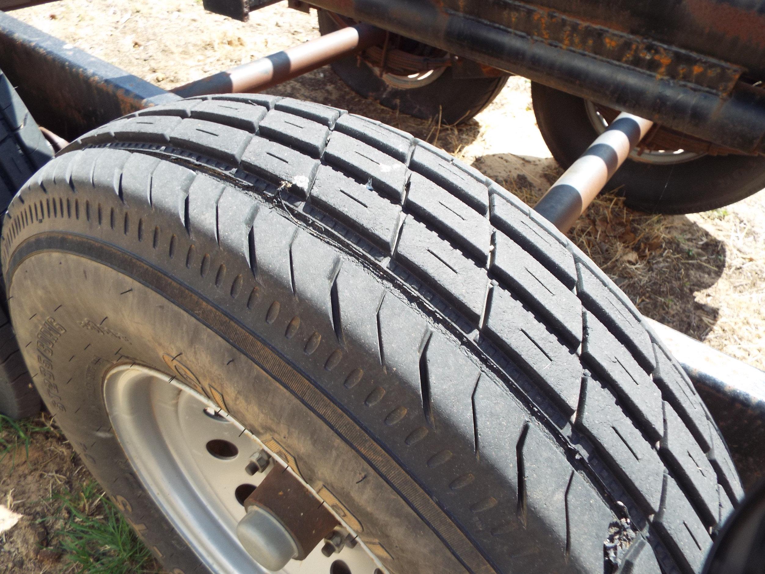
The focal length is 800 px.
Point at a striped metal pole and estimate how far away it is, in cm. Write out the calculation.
Location: (592, 171)
Opposite edges: (548, 219), (639, 118)
Size in pixels = √((639 − 548)² + (219 − 118)²) = 136 px
Real size ≈ 33.0 cm
Distance = focal length × real size / size in pixels = 800 × 33.0 / 136 = 194.1 cm
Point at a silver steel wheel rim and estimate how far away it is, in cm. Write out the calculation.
Location: (646, 153)
Opposite edges: (587, 116), (691, 161)
Size in pixels = √((691 − 587)² + (161 − 116)²) = 113 px
Real size ≈ 36.6 cm
Distance = focal length × real size / size in pixels = 800 × 36.6 / 113 = 259.1 cm
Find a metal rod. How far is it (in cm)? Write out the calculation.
Location: (285, 64)
Opposite edges: (175, 93), (383, 31)
Size in pixels = √((383 − 175)² + (93 − 31)²) = 217 px
Real size ≈ 60.4 cm
Distance = focal length × real size / size in pixels = 800 × 60.4 / 217 = 222.7 cm
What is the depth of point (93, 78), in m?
1.850
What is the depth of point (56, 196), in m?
1.462
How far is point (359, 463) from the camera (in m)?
1.235
